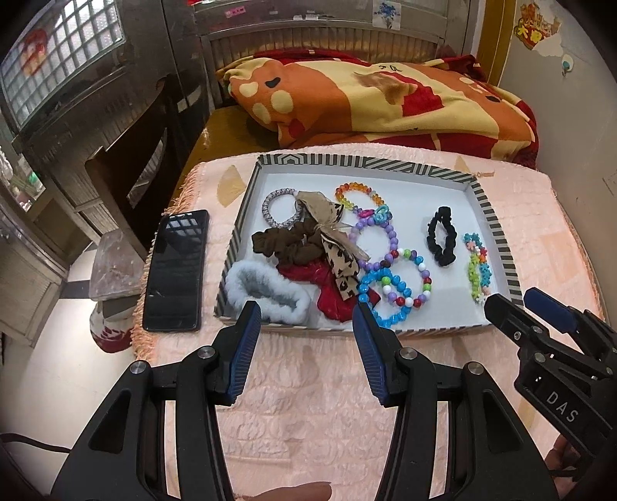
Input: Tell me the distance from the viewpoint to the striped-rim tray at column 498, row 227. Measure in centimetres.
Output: approximately 23.8 centimetres
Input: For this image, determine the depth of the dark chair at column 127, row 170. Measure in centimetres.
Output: approximately 28.8 centimetres
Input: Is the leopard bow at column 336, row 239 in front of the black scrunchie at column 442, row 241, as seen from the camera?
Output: yes
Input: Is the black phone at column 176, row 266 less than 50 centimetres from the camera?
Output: yes
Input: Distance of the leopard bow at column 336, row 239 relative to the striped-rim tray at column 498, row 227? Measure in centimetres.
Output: approximately 22.7 centimetres
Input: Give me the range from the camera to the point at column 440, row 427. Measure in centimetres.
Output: approximately 15.7 centimetres
